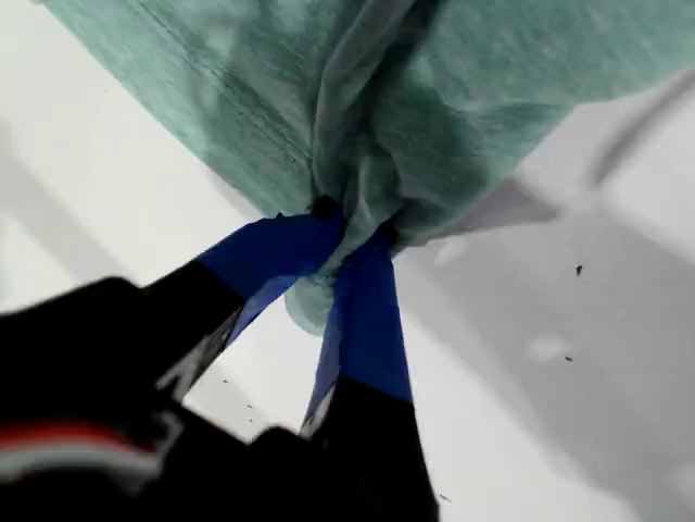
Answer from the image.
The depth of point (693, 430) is 14 cm.
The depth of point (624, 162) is 11 cm.
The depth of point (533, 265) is 13 cm.
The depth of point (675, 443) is 15 cm.
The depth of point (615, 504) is 17 cm.
